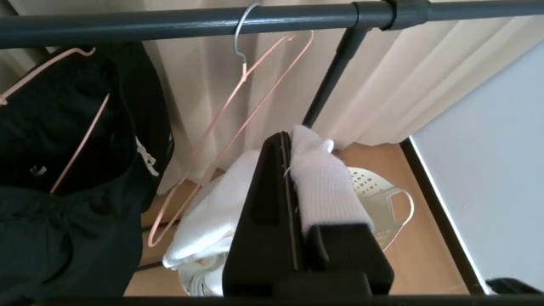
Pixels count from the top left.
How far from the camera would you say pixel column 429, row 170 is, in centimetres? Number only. 149.3
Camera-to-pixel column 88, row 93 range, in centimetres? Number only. 38.0
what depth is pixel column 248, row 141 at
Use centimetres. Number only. 113.7
